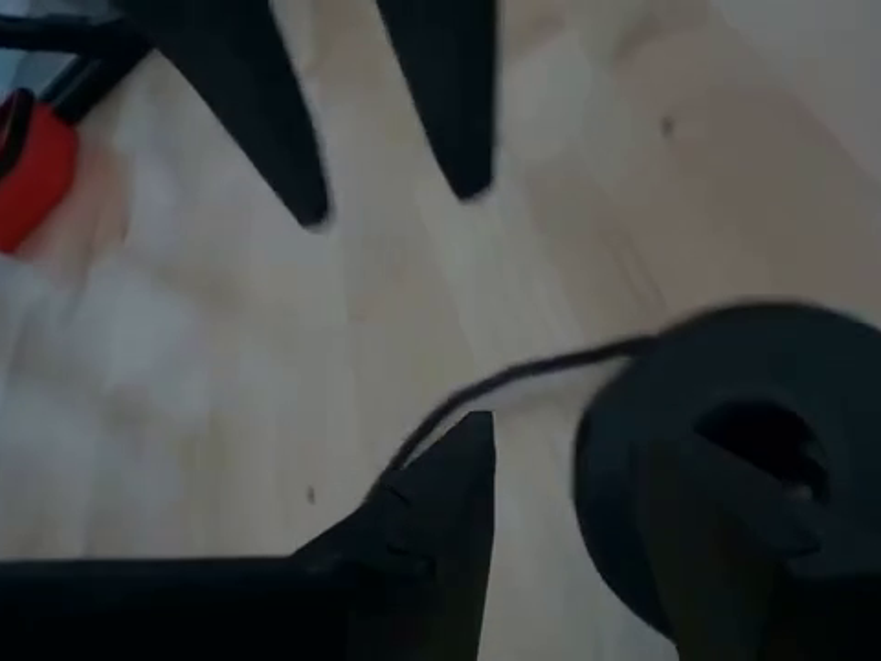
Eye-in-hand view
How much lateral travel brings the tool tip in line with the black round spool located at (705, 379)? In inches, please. Maybe 1.2 in right.
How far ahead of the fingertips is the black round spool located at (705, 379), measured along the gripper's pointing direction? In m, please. The black round spool located at (705, 379): 0.014 m.
